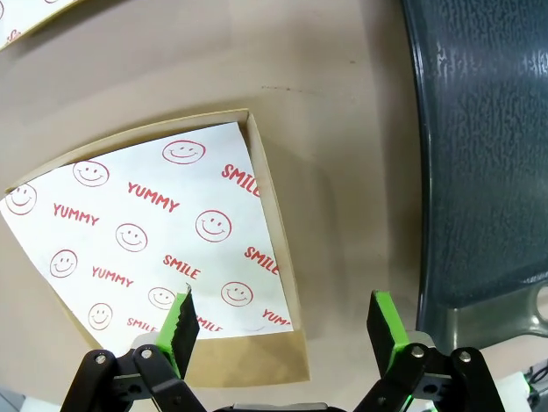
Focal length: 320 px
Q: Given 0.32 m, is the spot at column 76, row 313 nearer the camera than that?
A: yes
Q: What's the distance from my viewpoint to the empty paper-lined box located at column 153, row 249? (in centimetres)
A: 15.5 cm
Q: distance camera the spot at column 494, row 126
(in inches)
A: 4.8 in
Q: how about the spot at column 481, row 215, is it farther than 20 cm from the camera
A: no
